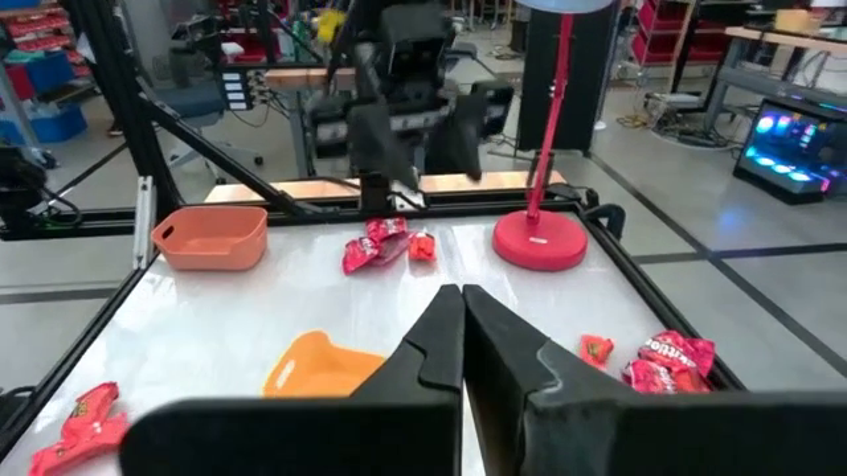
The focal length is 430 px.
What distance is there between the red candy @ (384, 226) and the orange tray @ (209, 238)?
28.5 centimeters
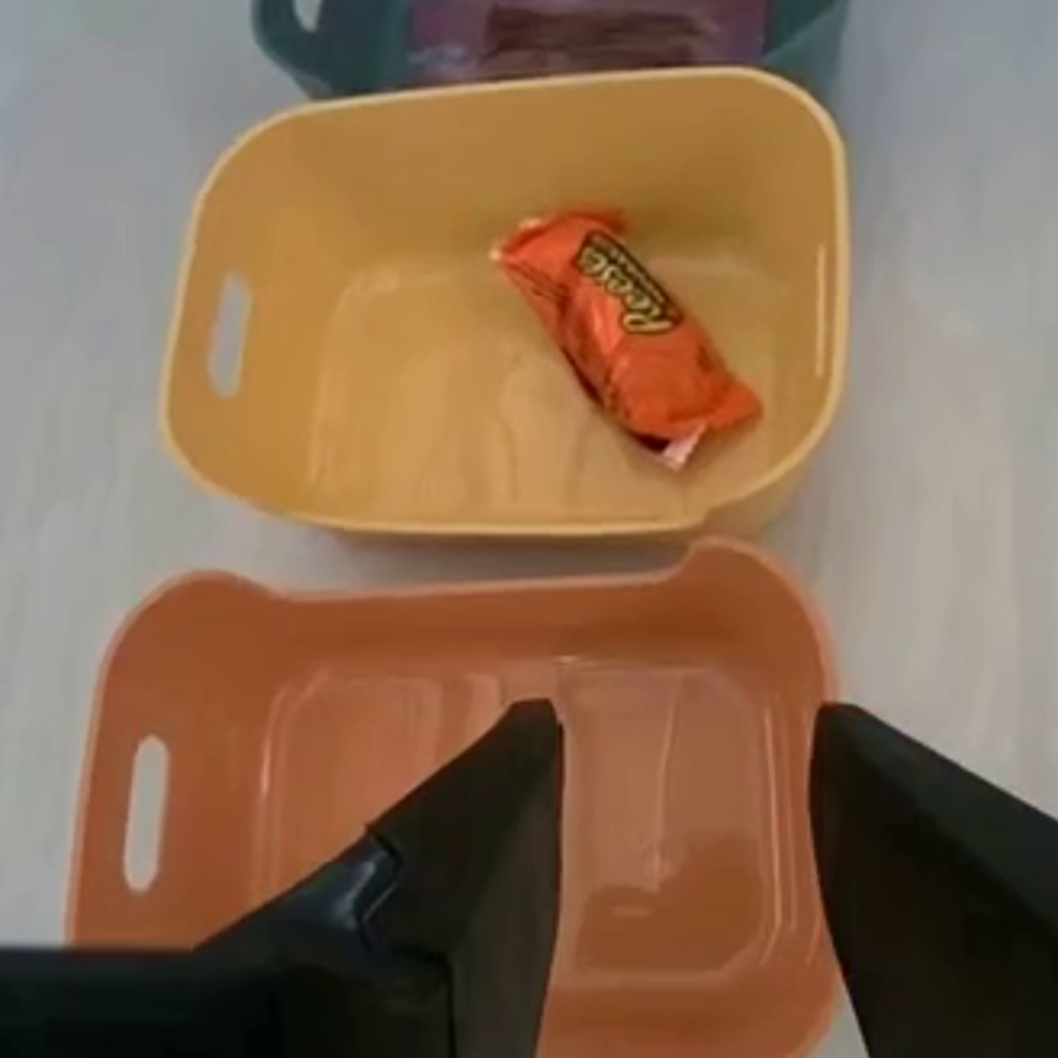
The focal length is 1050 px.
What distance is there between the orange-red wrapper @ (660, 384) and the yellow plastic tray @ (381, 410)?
8.2 centimeters
